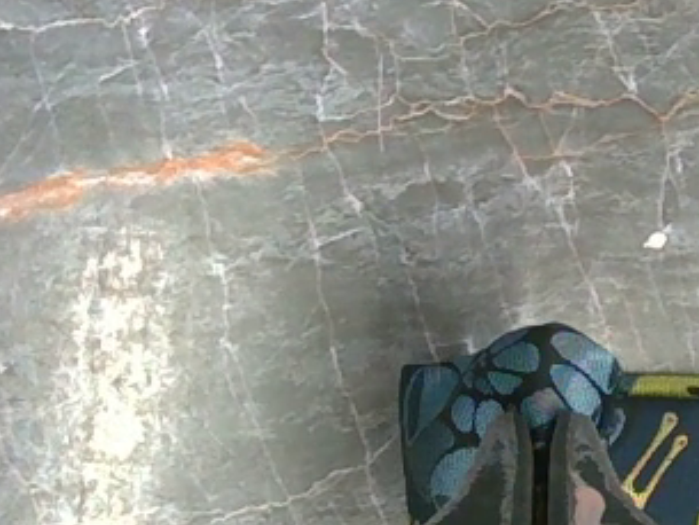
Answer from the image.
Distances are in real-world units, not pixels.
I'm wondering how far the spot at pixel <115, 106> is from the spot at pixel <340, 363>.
6.3 cm
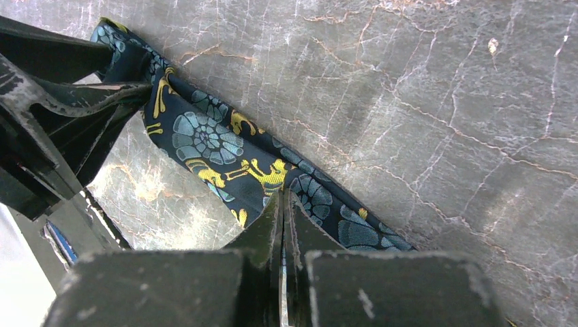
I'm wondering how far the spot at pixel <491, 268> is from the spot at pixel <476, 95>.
6.8 cm
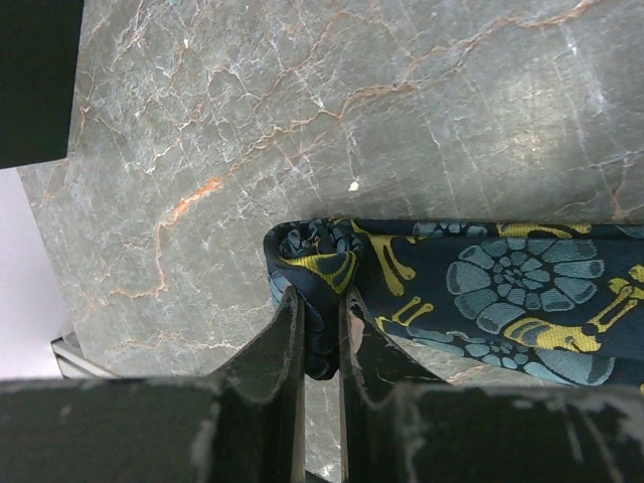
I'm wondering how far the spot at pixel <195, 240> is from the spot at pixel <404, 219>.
13.4 cm
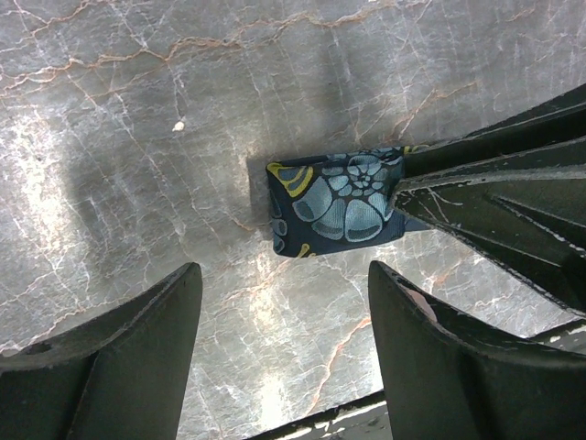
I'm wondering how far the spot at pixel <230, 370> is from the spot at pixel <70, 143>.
12.4 cm
